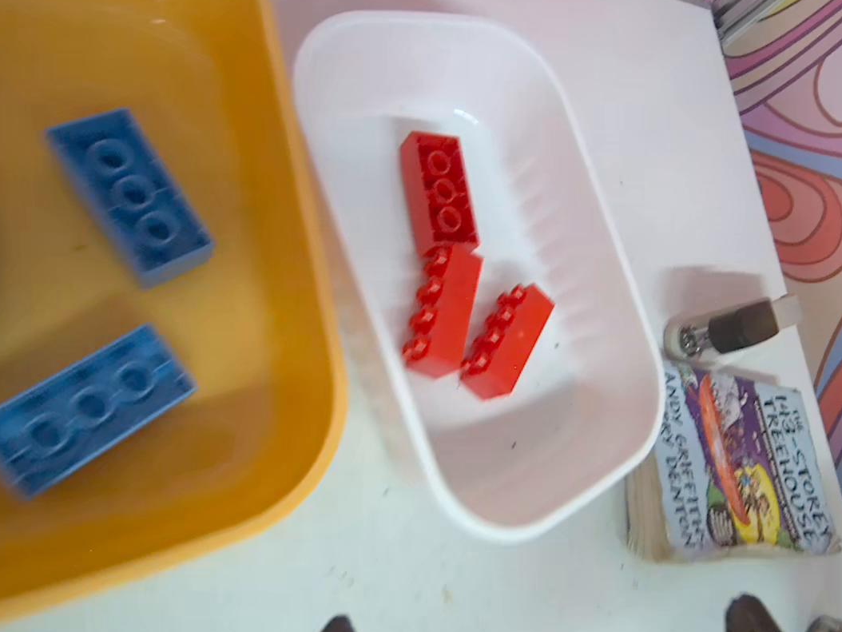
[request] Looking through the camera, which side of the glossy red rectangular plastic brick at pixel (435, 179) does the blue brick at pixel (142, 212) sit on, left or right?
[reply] left
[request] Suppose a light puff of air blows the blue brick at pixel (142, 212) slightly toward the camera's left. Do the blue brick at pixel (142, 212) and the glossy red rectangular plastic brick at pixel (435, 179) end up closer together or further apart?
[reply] further apart
